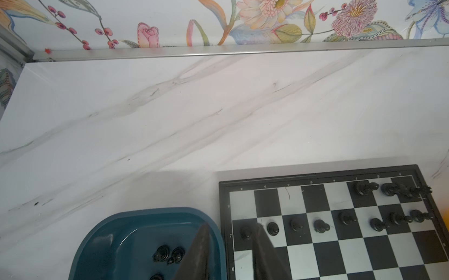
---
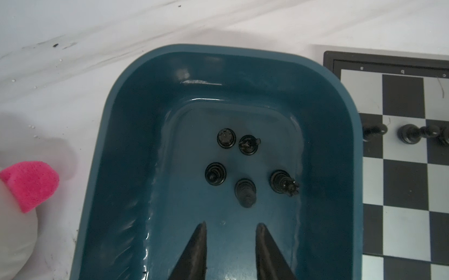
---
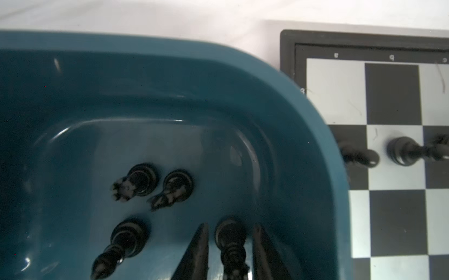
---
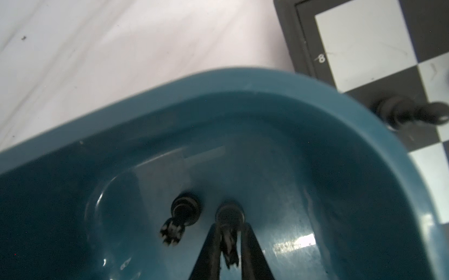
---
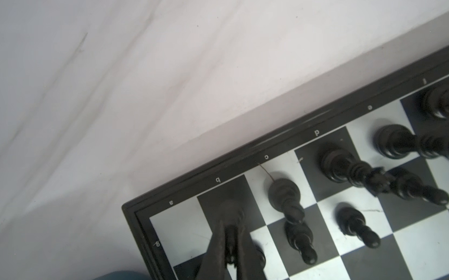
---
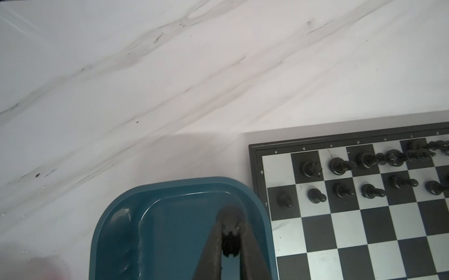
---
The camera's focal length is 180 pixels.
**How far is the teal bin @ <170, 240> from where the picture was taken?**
Approximately 9.1 inches.

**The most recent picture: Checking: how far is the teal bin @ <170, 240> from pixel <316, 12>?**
Approximately 14.9 inches.

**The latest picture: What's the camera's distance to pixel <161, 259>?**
Approximately 9.0 inches.

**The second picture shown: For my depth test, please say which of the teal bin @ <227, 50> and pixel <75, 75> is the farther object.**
Pixel <75, 75>.

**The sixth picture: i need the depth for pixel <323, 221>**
Approximately 8.4 inches.

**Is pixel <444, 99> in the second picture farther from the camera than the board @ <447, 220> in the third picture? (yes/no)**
Yes.

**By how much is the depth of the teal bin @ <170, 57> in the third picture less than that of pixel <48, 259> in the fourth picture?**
1.7 inches.

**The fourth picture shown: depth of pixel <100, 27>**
Approximately 4.5 inches.

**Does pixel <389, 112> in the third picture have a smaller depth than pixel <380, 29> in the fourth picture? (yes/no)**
No.

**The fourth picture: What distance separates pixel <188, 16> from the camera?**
Approximately 4.2 inches.

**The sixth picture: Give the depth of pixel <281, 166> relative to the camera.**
Approximately 8.9 inches.

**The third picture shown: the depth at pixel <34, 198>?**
Approximately 4.3 inches.

